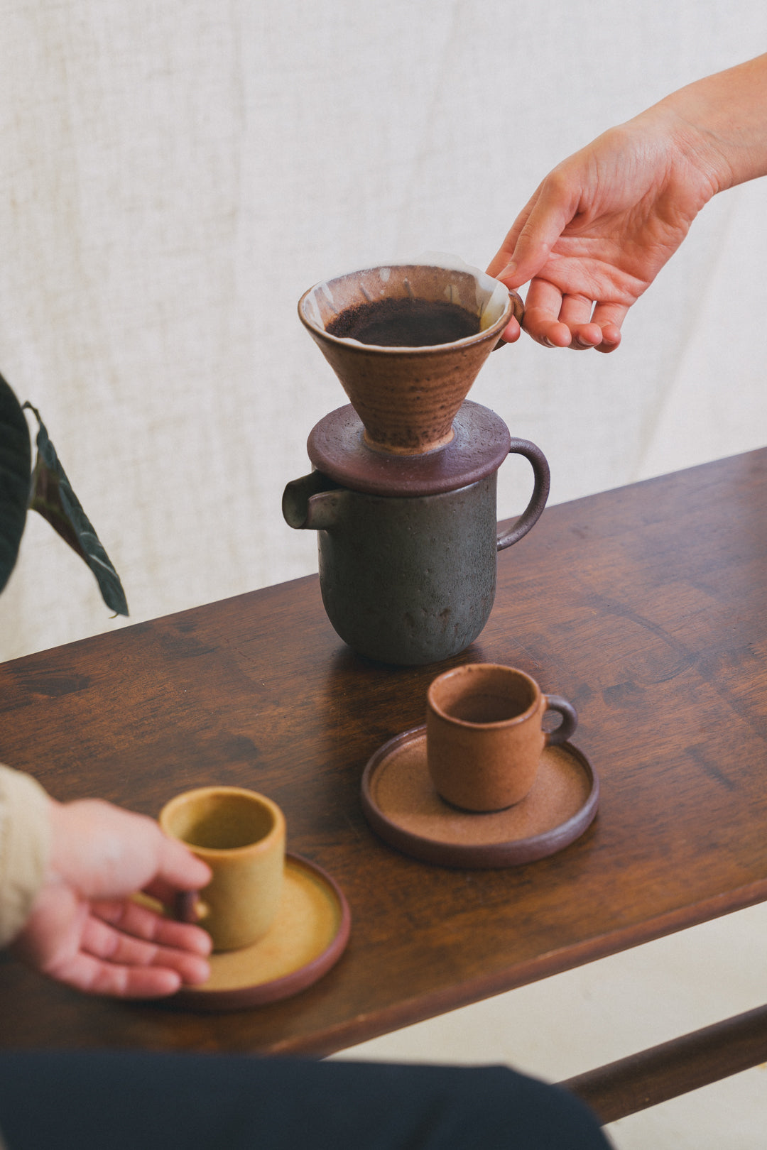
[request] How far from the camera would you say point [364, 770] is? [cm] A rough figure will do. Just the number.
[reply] 96
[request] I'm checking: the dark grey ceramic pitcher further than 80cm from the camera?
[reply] Yes.
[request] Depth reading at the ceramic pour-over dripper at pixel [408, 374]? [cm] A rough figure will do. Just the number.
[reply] 94
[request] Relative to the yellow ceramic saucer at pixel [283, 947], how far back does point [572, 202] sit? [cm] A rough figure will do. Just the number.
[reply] 39
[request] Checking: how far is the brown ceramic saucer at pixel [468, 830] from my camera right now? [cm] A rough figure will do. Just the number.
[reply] 91
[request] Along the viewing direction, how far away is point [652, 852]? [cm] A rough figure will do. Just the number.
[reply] 90
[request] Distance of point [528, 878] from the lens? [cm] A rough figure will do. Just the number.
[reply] 89
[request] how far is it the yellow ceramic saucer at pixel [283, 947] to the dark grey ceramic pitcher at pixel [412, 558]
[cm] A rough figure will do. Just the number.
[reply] 26
